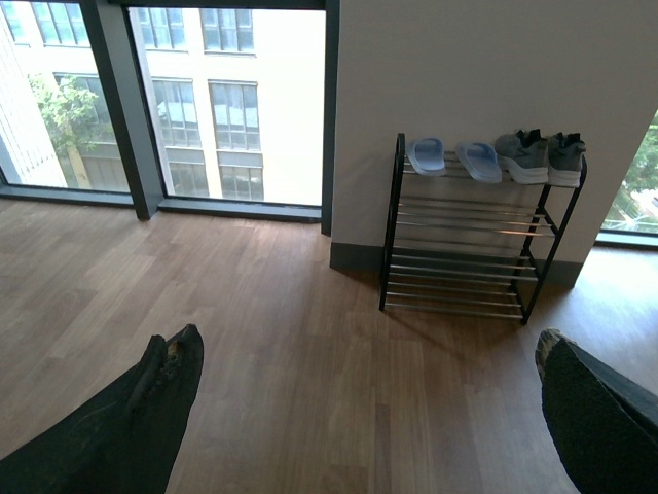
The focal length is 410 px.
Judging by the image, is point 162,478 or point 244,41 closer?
point 162,478

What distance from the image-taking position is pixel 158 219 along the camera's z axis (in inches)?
70.28

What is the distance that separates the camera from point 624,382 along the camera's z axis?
79mm

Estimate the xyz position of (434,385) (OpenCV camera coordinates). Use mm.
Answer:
(263, 330, 1019)

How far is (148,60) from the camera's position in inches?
65.47

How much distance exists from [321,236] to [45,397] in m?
1.021

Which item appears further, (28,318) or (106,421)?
(28,318)

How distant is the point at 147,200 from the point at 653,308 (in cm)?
192.1

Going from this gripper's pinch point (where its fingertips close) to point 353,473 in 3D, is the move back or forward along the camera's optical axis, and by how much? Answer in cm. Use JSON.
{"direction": "forward", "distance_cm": 73.4}

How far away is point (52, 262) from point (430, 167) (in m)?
1.375

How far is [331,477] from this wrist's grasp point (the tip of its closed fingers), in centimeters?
85.0

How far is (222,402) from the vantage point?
3.201 feet

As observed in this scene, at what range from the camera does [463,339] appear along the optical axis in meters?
1.153

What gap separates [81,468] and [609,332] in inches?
54.71

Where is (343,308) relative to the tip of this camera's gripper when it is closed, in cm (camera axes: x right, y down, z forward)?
(3.8, 14.9, 116.9)

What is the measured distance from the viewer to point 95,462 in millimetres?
62

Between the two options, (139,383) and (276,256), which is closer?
(139,383)

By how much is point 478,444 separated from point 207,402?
627mm

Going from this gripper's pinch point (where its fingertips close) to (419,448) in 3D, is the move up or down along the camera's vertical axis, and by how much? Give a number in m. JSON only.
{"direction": "down", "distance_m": 0.401}

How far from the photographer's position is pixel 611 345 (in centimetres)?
111.6

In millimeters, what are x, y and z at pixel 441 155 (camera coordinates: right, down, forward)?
(309, -265, 1121)

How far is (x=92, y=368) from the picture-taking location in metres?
1.061

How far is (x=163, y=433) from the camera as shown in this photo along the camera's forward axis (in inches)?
3.23

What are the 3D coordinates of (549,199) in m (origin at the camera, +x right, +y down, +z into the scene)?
(0.686, -0.167, 1.268)

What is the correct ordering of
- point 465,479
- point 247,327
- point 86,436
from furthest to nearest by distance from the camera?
1. point 247,327
2. point 465,479
3. point 86,436

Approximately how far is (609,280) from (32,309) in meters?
1.873

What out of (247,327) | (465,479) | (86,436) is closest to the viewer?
(86,436)
